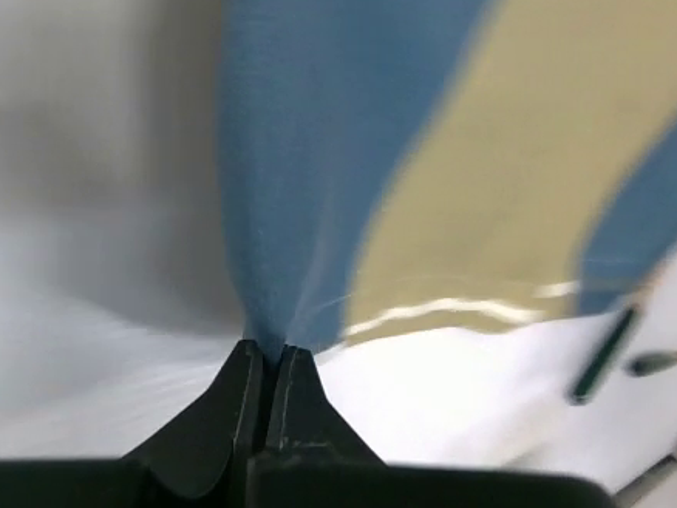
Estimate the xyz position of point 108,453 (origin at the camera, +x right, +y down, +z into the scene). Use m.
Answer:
(-0.079, 0.069, 0.200)

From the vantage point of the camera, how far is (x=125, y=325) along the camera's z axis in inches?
7.29

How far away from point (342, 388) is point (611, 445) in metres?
0.446

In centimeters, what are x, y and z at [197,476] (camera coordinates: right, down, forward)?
(-1.7, 2.6, 6.9)

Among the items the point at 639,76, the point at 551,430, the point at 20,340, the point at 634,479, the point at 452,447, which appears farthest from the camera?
the point at 634,479

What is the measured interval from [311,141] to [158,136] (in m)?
0.047

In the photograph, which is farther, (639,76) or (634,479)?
(634,479)

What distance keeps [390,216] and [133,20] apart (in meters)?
0.117

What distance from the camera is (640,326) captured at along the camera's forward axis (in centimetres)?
50.9

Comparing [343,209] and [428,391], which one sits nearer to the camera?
[343,209]

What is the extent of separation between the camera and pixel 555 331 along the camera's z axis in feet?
1.319

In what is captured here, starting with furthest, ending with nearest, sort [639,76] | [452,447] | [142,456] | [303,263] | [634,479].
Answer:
1. [634,479]
2. [452,447]
3. [639,76]
4. [303,263]
5. [142,456]

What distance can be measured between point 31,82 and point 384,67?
105mm

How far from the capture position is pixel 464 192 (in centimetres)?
25.7

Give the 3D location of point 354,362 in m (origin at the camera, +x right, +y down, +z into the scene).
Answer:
(0.007, 0.049, 0.271)

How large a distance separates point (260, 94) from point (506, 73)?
11.2cm

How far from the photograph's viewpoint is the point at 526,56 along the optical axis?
24.6 centimetres

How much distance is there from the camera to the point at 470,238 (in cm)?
27.6

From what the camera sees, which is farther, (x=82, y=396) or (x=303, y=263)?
(x=303, y=263)

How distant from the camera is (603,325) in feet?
1.480

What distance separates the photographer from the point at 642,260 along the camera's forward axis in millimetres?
426

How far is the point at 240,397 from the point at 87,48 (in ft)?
0.323

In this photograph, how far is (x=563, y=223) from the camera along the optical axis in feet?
1.070
